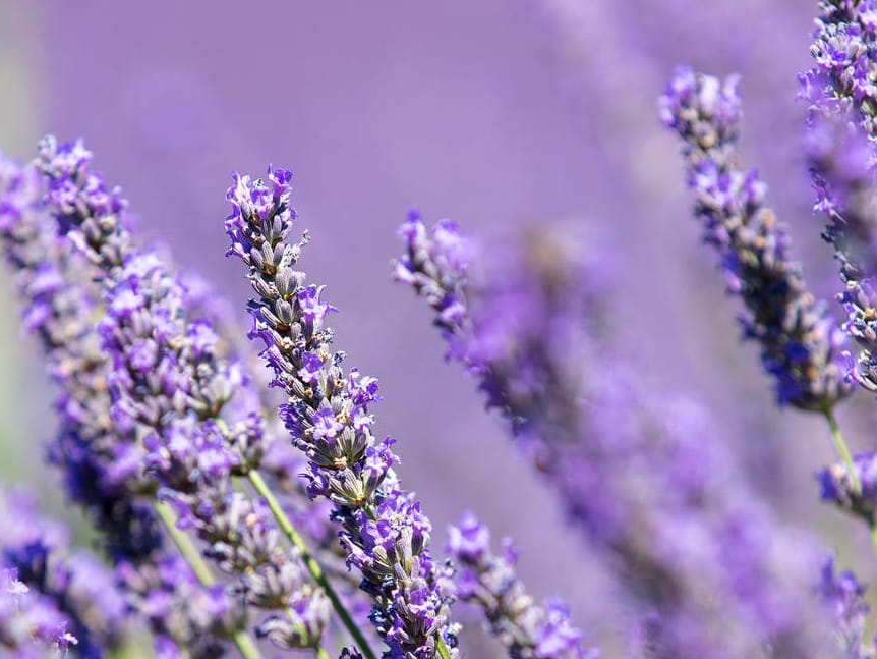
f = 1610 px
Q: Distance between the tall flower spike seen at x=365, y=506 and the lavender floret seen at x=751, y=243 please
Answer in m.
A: roughly 0.052 meters
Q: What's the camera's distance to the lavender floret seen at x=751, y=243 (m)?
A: roughly 0.172 meters
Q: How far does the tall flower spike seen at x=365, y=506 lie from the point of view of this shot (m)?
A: roughly 0.157 meters
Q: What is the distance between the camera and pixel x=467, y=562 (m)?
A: roughly 0.157 meters
